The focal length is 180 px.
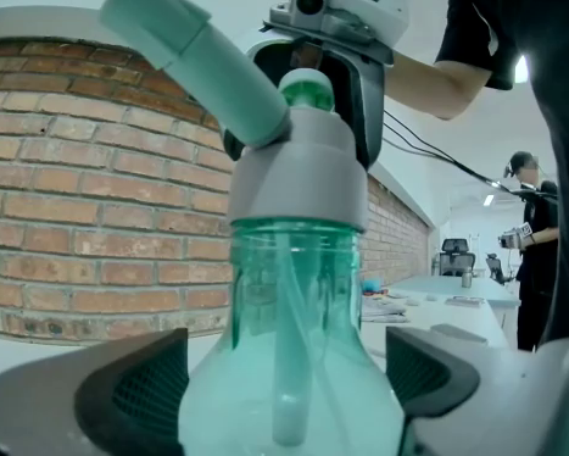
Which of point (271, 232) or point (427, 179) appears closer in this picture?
point (271, 232)

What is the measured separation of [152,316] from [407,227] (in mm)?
1900

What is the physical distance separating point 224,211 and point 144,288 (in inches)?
10.23

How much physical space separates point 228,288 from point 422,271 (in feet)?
7.977

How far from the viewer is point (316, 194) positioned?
7.8cm

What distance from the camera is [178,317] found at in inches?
14.16

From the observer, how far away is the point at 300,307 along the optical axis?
0.241 feet

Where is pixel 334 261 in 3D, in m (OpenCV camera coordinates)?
(0.022, 0.015, 0.079)

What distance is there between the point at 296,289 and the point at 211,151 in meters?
0.483

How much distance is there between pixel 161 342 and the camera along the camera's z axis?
0.255 ft

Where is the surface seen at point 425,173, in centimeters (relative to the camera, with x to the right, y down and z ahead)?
(148.8, -59.9, 162.7)

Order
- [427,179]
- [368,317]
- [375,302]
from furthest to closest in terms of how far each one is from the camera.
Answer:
[427,179] > [375,302] > [368,317]

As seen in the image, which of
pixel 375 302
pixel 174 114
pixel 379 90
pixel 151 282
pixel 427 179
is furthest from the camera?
pixel 427 179

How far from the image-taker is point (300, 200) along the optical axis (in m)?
0.078

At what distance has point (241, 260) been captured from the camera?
0.085m

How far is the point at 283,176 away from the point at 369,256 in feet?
3.357

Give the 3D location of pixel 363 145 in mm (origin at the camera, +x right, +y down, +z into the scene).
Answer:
(44, -47, 94)

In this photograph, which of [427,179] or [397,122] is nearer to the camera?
[397,122]

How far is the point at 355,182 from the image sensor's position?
3.38 inches

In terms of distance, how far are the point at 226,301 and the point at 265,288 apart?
420 mm

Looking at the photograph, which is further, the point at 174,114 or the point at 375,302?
the point at 375,302

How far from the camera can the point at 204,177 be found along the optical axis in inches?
17.20

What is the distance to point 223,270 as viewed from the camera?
44.6 cm
